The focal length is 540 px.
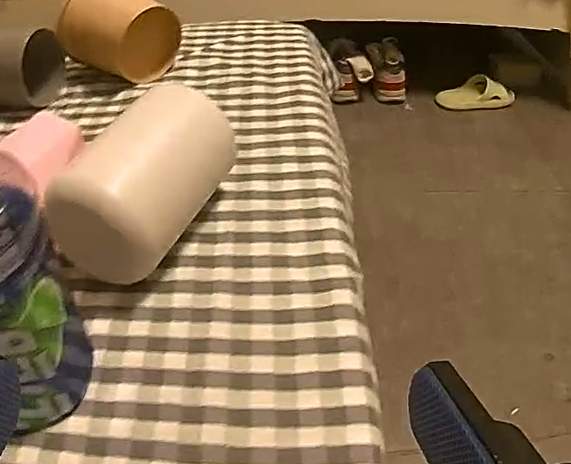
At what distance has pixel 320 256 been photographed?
295mm

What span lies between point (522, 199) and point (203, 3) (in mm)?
885

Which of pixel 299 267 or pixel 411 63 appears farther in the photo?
pixel 411 63

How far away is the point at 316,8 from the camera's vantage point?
4.118 ft

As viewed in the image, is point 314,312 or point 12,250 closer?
point 12,250

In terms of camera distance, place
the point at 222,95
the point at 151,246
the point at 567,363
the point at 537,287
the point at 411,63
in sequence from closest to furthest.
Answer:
1. the point at 151,246
2. the point at 222,95
3. the point at 567,363
4. the point at 537,287
5. the point at 411,63

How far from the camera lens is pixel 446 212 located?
1.116 m

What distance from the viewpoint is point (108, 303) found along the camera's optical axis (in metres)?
0.270

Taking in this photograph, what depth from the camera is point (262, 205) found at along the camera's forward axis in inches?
12.95

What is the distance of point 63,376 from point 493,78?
158.7 centimetres

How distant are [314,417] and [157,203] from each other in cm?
12.4

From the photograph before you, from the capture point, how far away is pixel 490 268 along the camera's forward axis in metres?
0.990

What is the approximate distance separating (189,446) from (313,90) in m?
0.314

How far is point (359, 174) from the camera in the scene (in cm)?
121.3

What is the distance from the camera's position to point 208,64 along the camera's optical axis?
0.481 metres

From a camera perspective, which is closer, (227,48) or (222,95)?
(222,95)

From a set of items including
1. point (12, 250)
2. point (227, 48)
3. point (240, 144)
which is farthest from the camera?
point (227, 48)

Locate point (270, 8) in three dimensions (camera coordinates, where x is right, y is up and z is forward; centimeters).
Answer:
(-2.8, 54.5, 125.4)

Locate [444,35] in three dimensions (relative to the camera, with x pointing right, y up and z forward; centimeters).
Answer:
(54.7, 64.5, 168.7)

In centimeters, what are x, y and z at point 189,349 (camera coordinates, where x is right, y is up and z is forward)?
(-4.5, -5.6, 25.0)

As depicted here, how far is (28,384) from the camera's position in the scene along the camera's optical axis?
0.194 m

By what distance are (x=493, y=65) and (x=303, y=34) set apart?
1.198 meters

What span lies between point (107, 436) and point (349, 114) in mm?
1284
